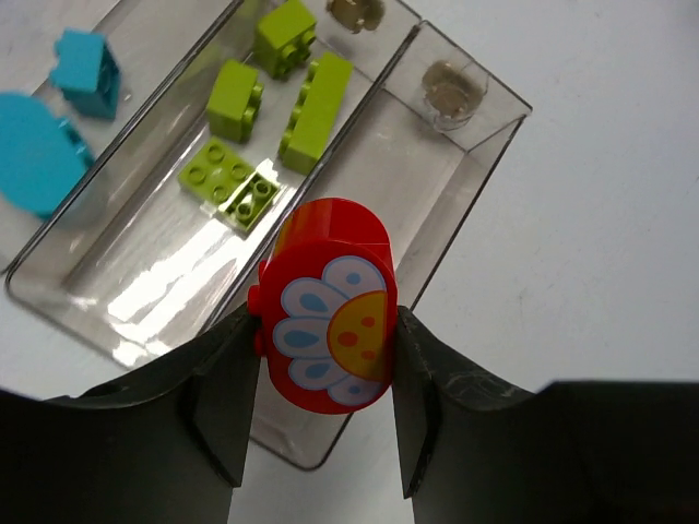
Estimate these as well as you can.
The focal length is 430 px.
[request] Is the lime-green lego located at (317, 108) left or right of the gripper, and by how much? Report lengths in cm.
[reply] 0.9cm to the left.
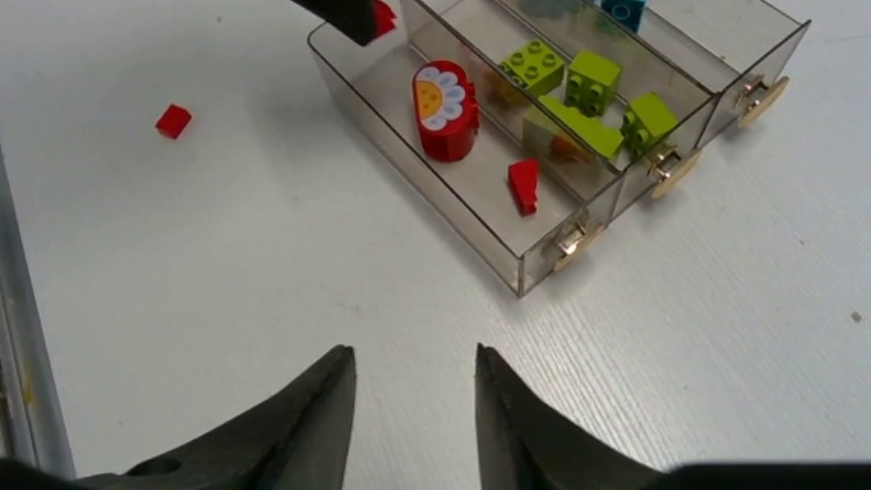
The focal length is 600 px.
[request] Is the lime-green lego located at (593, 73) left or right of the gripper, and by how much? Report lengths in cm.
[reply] 10.9cm to the right.
